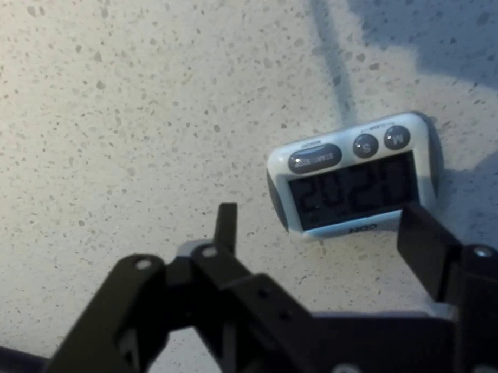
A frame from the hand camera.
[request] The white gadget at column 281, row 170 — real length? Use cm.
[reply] 9 centimeters
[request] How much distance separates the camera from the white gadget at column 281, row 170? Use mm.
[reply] 206 millimeters
